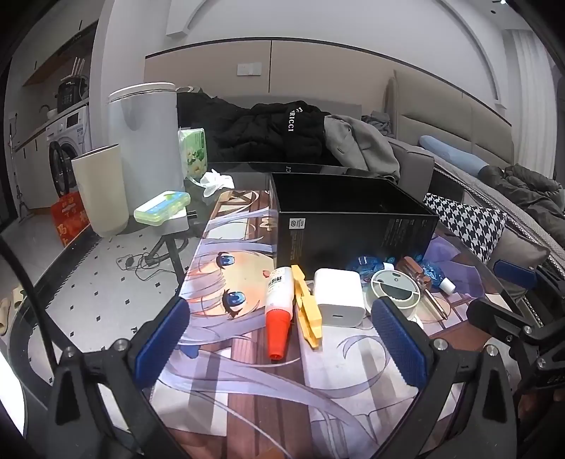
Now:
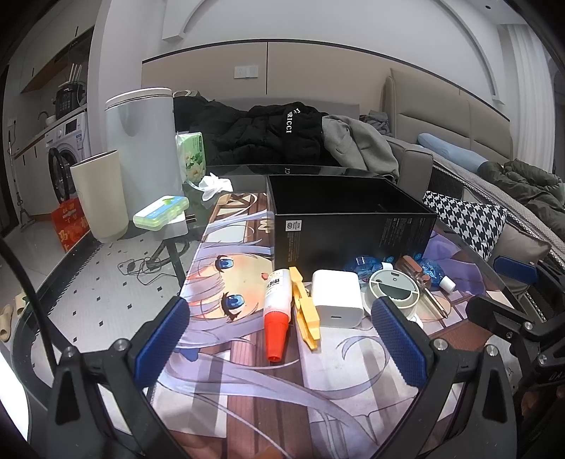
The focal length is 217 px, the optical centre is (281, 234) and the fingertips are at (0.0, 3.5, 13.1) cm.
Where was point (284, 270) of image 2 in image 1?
[286, 268]
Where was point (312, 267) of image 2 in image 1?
[314, 265]
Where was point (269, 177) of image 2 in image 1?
[272, 175]
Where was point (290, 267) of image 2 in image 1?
[292, 265]
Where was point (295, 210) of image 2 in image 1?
[298, 208]
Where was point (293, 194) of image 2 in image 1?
[296, 192]
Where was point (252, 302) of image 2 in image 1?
[253, 299]
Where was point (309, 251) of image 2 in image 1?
[311, 250]
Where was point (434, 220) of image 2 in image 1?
[435, 222]
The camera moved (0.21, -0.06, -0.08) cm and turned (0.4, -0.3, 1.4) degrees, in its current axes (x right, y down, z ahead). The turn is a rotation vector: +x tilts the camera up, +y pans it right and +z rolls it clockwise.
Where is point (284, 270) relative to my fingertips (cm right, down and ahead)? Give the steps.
Same point in image 1: (286, 268)
Lens distortion: small
Without the rotation = (286, 268) rotated by (-0.4, 0.3, -1.4) degrees = (288, 269)
Parallax in x = 288 − 284 = 4 px, too small to triangulate
Depth by eye ≈ 19.4 cm
Right of the camera = (x − centre x) × depth ÷ focal length = (284 − 281) × 19.4 ÷ 217 = 0.3 cm
Down from the camera = (y − centre y) × depth ÷ focal length = (270 − 234) × 19.4 ÷ 217 = 3.2 cm
From the fingertips = (right, down, depth) − fingertips = (0.3, 3.2, 19.4) − (0.0, 3.5, 13.1) = (0.3, -0.3, 6.3) cm
Between the fingers? no
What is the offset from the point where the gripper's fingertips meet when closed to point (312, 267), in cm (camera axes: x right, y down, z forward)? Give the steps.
Same point in image 1: (314, 265)
Lens distortion: small
Without the rotation = (314, 265) rotated by (-0.4, 0.3, -1.4) degrees = (316, 266)
Parallax in x = 316 − 312 = 4 px, too small to triangulate
Depth by eye ≈ 20.6 cm
Right of the camera = (x − centre x) × depth ÷ focal length = (312 − 281) × 20.6 ÷ 217 = 2.9 cm
Down from the camera = (y − centre y) × depth ÷ focal length = (267 − 234) × 20.6 ÷ 217 = 3.1 cm
From the fingertips = (right, down, depth) − fingertips = (2.9, 3.1, 20.6) − (0.0, 3.5, 13.1) = (2.9, -0.4, 7.5) cm
Between the fingers? no
